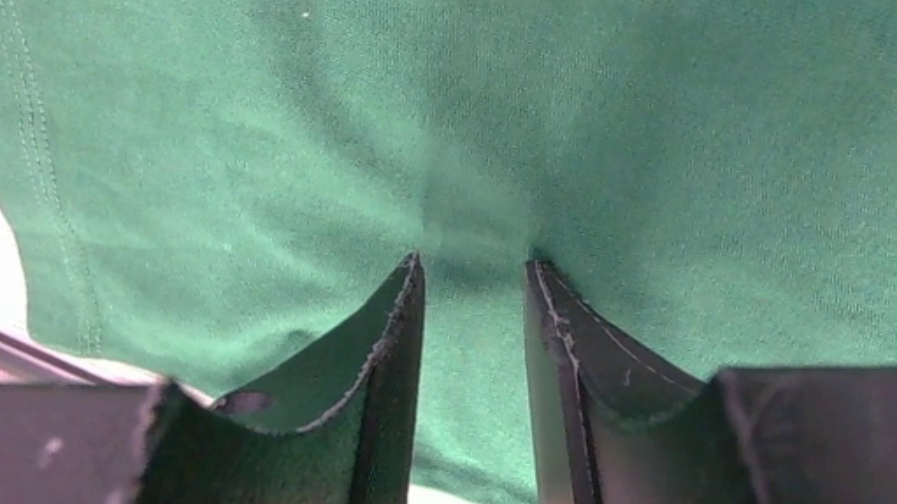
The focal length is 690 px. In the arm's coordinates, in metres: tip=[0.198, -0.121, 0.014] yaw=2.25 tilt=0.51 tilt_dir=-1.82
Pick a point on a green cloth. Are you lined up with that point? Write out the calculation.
Green cloth: pixel (690, 32)
Spot straight below the gripper: (484, 266)
Error right in the image ≈ 0.038 m
Error up in the image ≈ 0.055 m
Image right, in the arm's axes = (cos(yaw), sin(yaw)) = (cos(2.25), sin(2.25)) = (-0.628, 0.778)
Image up, in the arm's axes = (-sin(yaw), cos(yaw)) = (-0.778, -0.628)
Move = error right × image right + error up × image up = 0.038 × (-0.628, 0.778) + 0.055 × (-0.778, -0.628) = (-0.067, -0.005) m
New position = tip + move = (0.198, -0.121) + (-0.067, -0.005) = (0.131, -0.126) m
Distance to move = √((-0.067)² + (-0.005)²) = 0.067 m
Lined up (within 0.02 m)? 0.067 ≥ 0.02, so no
